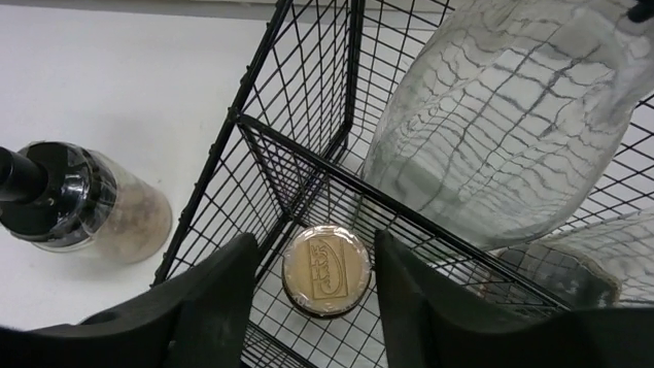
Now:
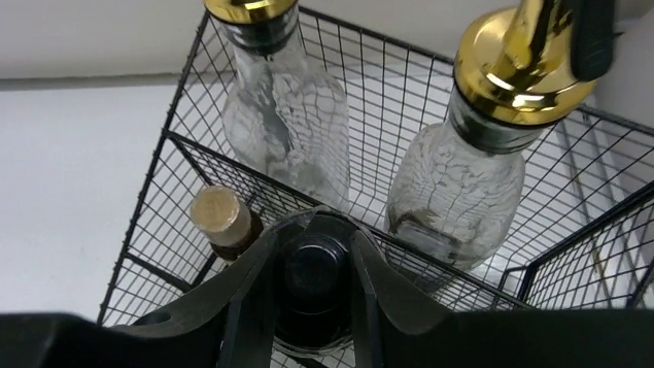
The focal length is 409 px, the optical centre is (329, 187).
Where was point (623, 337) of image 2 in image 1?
on the gripper
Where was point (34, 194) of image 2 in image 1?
hidden
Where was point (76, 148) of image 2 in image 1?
[63, 93]
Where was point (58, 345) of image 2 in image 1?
on the gripper
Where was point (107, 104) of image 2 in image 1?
[105, 36]
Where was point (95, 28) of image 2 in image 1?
out of view
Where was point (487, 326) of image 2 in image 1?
on the gripper
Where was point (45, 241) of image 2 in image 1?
hidden
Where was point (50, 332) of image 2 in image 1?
on the gripper
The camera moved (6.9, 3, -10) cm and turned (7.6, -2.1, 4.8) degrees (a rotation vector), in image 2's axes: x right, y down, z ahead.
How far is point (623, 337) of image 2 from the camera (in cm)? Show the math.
Same point in image 1: it moves with the camera, so can't triangulate
Depth by eye ≈ 3.2 cm
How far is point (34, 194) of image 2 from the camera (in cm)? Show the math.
Same point in image 1: hidden, so can't triangulate
Depth by eye ≈ 45.1 cm
